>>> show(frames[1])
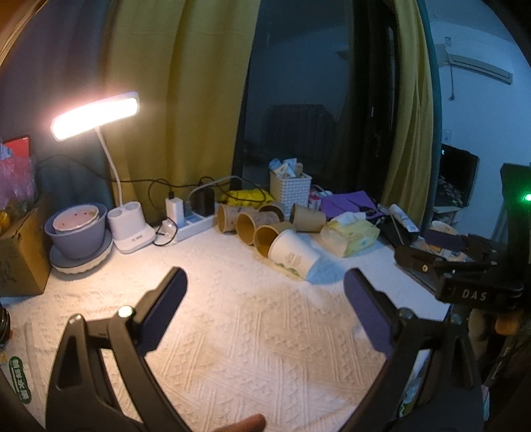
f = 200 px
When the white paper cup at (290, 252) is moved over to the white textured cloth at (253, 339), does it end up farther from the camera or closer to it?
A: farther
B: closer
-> B: closer
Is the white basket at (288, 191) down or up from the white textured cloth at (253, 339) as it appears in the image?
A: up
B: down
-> A: up
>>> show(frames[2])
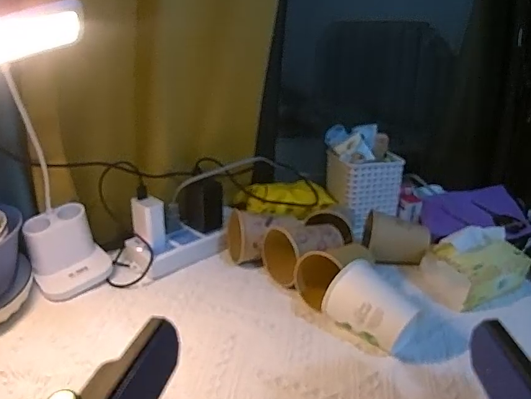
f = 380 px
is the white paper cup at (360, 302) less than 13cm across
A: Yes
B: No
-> A: Yes
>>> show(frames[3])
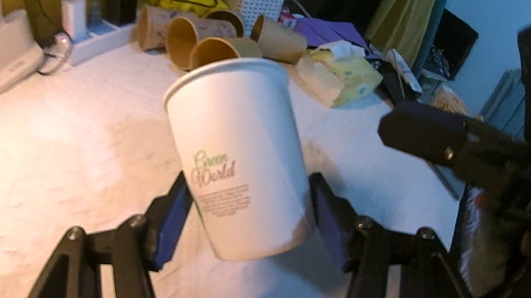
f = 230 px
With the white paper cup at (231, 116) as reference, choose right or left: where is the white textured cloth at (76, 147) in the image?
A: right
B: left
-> B: left
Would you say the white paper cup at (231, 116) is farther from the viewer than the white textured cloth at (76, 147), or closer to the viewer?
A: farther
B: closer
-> B: closer
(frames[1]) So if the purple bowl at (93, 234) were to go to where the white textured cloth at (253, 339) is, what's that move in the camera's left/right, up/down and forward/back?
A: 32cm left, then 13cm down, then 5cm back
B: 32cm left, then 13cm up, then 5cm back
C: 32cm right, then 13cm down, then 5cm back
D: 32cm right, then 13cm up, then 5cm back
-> C: 32cm right, then 13cm down, then 5cm back
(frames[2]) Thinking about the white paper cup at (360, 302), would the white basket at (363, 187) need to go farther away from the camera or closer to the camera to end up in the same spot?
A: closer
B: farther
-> A: closer
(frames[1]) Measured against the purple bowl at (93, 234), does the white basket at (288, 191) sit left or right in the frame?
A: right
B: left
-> A: right
